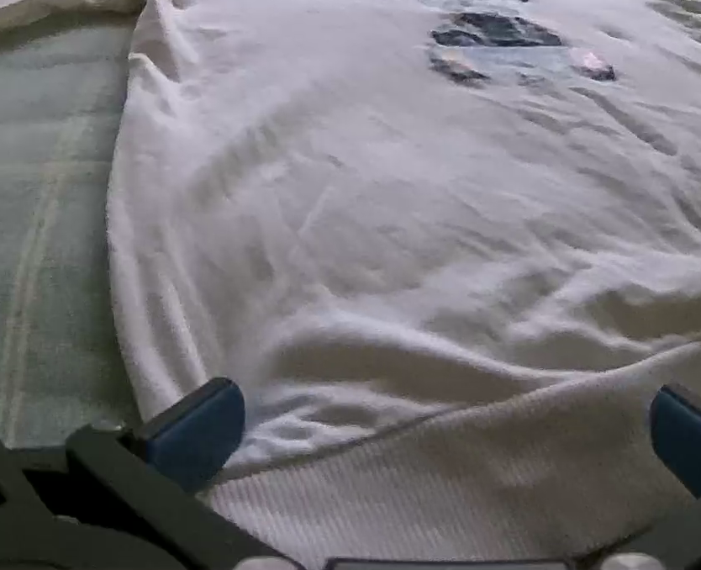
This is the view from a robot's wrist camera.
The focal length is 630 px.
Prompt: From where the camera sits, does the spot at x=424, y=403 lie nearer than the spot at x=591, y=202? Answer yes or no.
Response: Yes

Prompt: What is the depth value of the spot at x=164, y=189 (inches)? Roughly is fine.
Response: 8

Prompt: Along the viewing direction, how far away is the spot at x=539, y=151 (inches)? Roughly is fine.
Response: 9

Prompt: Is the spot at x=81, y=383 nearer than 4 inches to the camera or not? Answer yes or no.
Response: No

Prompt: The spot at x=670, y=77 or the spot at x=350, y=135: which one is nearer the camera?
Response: spot at x=350, y=135

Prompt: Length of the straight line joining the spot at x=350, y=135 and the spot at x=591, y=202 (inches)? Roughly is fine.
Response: 4

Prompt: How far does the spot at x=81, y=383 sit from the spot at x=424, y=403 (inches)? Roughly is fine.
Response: 3

